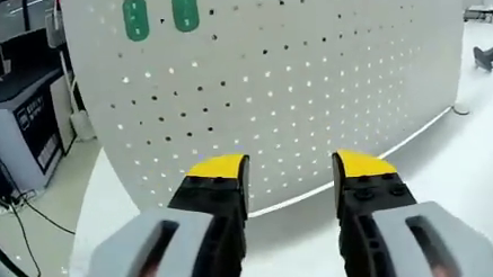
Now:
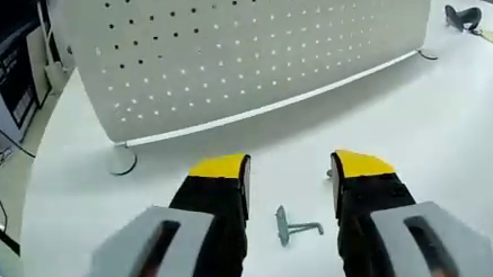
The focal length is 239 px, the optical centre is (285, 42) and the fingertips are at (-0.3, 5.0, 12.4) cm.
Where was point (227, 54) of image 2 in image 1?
[258, 145]
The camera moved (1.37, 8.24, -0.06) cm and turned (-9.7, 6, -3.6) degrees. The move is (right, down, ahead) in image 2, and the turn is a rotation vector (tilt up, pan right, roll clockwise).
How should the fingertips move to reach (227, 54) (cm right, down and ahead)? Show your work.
In image 1: (258, 145)
Lens distortion: too large to triangulate
Estimated depth ≈ 30.8 cm
Right of the camera ≈ -7.7 cm
Down from the camera ≈ 1.6 cm
Offset = (right, down, depth) − fingertips = (-7.7, 1.6, 30.8) − (-0.3, 5.0, 12.4) = (-7.4, -3.4, 18.4) cm
Between the fingers? no
